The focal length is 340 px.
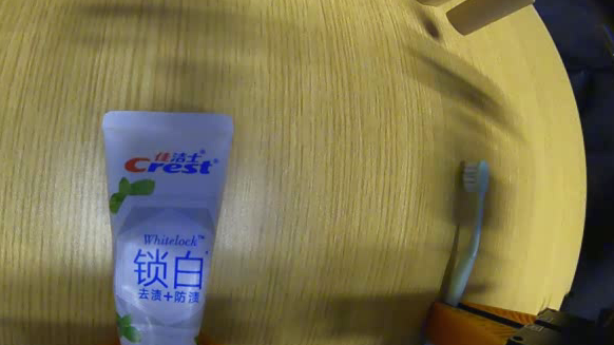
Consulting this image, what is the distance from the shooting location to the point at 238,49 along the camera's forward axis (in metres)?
0.151

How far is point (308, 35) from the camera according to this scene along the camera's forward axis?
0.552ft

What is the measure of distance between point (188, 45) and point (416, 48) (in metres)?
0.147

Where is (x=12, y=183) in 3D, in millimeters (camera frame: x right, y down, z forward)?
(-122, 2, 102)

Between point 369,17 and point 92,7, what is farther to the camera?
point 369,17

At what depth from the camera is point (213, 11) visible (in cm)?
14.5

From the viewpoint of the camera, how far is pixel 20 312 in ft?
0.330

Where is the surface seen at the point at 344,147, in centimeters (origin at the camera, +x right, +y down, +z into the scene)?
(2.0, -1.5, 17.5)

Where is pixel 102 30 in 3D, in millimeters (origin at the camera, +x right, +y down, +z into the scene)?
(-83, -78, 121)

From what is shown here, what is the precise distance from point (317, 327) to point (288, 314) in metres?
0.023

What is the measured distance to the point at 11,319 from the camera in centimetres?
9.8

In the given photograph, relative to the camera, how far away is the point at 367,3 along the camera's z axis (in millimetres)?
189

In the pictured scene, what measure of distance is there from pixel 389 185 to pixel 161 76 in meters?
0.134

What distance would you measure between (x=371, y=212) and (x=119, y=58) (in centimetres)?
15.2

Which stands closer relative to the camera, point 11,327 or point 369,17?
point 11,327

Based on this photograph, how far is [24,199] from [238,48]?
12.8 cm

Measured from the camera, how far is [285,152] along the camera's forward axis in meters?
0.160

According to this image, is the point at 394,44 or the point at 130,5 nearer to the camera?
the point at 130,5

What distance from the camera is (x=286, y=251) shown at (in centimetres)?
16.1

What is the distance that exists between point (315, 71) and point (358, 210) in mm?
83

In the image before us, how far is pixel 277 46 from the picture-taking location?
16.0cm
